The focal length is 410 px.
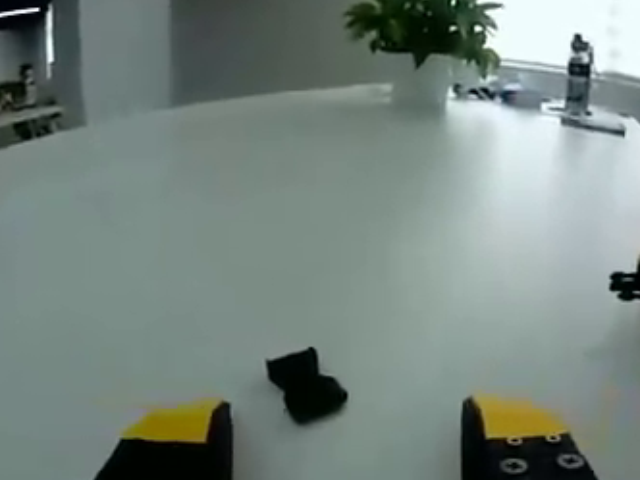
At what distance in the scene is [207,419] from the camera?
0.097m

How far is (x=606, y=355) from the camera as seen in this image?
13.8 cm

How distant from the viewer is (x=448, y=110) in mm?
848

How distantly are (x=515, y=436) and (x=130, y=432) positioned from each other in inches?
3.71

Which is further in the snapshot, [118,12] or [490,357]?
[118,12]

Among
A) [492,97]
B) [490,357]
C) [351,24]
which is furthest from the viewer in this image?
[492,97]

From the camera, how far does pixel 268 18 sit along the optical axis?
2.732 metres

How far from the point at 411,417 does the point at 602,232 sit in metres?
0.228

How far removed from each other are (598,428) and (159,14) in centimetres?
367.2

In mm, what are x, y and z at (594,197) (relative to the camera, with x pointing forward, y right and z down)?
(318, 258, -36)

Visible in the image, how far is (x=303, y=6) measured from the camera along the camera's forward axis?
8.354ft

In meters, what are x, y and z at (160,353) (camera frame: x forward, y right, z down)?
(0.154, -0.065, 0.047)

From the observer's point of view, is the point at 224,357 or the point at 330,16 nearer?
the point at 224,357

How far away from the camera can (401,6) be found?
0.810 metres

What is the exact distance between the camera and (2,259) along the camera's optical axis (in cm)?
22.3

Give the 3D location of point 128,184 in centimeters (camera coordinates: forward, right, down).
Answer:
(36.9, -19.1, -5.3)

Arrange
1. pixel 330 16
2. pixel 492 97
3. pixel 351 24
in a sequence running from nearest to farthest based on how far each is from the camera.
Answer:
1. pixel 351 24
2. pixel 492 97
3. pixel 330 16

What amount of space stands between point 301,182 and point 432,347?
0.231m

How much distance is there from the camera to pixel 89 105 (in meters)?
2.573

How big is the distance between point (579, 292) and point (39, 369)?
0.861ft

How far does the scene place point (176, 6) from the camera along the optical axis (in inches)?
126.14

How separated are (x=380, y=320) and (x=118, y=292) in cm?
13.5

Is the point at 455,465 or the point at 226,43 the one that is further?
the point at 226,43
